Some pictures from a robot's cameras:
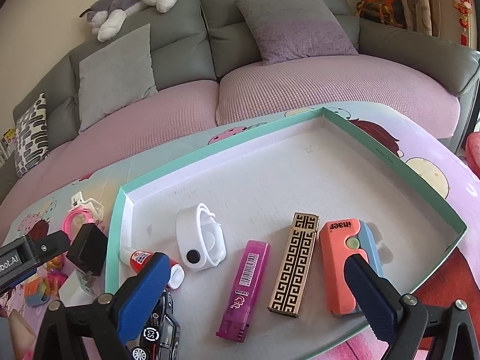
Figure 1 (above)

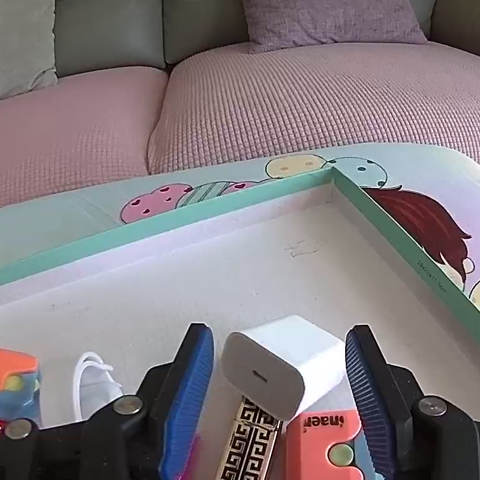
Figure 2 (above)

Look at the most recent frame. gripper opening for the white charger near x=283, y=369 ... 4 centimetres
